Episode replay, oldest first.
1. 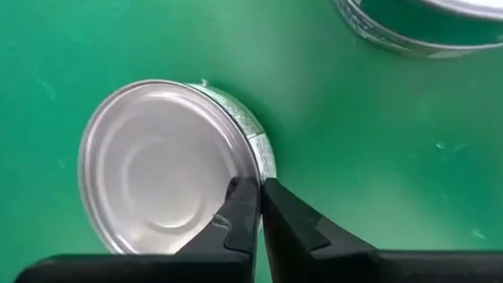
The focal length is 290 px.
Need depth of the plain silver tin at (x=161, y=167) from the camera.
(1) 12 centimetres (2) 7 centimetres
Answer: (1) 12 centimetres
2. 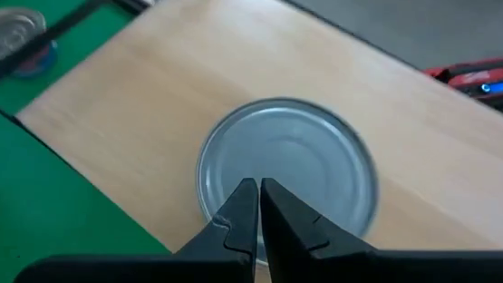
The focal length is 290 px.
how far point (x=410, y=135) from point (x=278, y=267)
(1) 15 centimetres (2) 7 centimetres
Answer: (1) 15 centimetres
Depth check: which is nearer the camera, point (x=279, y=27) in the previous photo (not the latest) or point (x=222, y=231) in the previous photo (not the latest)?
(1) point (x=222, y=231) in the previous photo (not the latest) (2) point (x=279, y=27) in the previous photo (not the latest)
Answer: (1) point (x=222, y=231) in the previous photo (not the latest)
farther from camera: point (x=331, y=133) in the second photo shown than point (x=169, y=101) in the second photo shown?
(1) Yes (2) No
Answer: (2) No
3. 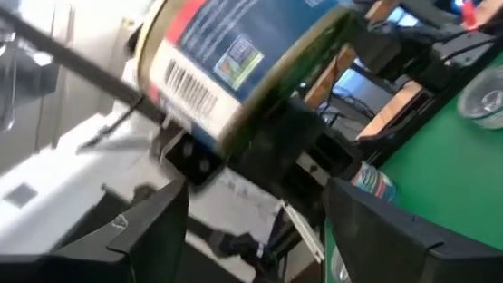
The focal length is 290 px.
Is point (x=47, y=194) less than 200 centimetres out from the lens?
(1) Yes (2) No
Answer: (2) No
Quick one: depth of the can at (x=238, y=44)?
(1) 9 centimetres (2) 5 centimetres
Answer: (1) 9 centimetres
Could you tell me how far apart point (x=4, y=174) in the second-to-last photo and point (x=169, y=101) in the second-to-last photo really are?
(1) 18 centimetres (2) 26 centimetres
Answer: (2) 26 centimetres
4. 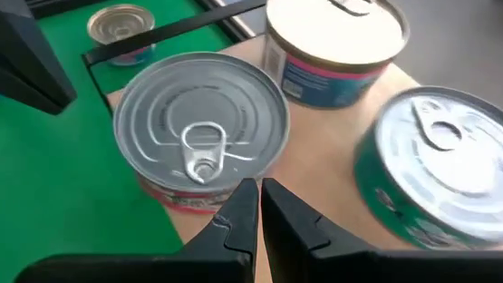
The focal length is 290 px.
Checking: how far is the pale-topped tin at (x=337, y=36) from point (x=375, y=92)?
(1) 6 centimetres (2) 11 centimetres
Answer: (1) 6 centimetres
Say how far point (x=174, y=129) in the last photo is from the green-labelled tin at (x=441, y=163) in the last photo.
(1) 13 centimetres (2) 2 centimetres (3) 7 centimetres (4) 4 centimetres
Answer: (1) 13 centimetres
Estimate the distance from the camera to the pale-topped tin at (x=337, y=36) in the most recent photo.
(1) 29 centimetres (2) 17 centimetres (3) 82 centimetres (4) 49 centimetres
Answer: (2) 17 centimetres
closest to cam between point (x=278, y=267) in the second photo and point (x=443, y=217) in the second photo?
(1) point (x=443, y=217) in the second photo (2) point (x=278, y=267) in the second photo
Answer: (2) point (x=278, y=267) in the second photo
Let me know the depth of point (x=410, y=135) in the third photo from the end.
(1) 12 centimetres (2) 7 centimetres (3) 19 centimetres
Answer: (3) 19 centimetres
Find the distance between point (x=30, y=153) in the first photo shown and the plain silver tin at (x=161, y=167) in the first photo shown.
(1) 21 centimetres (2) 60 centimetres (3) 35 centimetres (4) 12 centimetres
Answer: (4) 12 centimetres
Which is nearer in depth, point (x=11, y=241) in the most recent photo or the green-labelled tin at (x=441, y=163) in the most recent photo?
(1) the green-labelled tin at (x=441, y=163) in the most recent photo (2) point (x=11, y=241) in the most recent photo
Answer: (1) the green-labelled tin at (x=441, y=163) in the most recent photo
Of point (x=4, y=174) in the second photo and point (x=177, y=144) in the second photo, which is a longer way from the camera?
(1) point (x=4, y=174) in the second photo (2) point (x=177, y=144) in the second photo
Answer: (1) point (x=4, y=174) in the second photo
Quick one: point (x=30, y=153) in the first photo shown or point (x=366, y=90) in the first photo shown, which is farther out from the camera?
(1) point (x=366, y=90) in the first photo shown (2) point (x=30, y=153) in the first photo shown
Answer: (2) point (x=30, y=153) in the first photo shown
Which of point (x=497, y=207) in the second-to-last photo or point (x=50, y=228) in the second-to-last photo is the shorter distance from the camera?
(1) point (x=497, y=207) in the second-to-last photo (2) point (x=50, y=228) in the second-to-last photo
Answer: (1) point (x=497, y=207) in the second-to-last photo
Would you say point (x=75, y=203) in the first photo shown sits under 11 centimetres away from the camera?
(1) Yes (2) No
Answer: (2) No
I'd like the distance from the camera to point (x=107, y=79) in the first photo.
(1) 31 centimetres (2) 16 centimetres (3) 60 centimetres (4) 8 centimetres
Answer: (2) 16 centimetres
